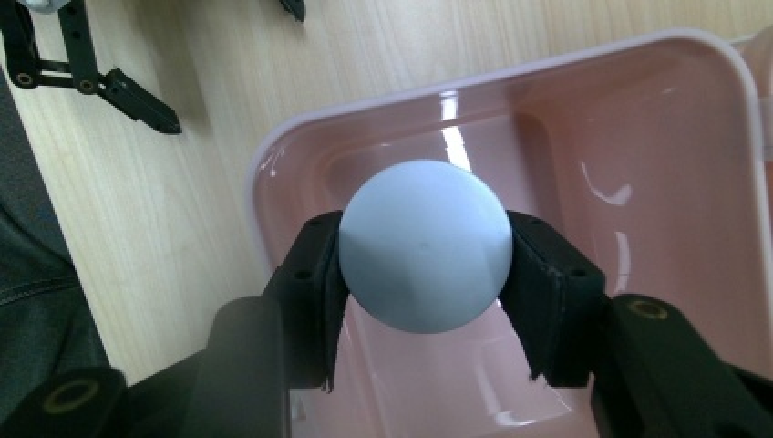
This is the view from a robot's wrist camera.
Between the pink bin located at (538, 119) and the white ball located at (425, 236), what's the distance in centimeters? -> 18.8 cm
Check which of the white ball located at (425, 236) and the pink bin located at (538, 119) is farther from the camera. -> the pink bin
Is the white ball located at (425, 236)'s width under 2.4 cm? (yes/no) -> no
